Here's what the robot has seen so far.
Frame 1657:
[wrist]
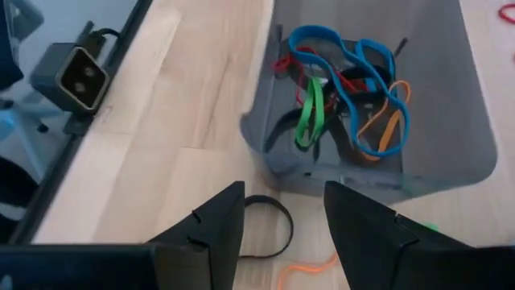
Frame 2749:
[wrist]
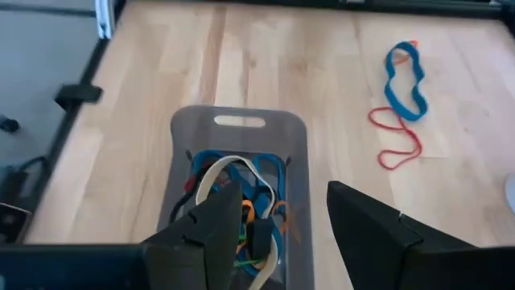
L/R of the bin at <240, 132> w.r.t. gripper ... Left.
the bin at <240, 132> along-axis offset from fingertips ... 0.192 m.
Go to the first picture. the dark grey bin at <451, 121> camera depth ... 0.167 m.
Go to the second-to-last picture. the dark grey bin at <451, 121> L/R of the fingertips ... Right.
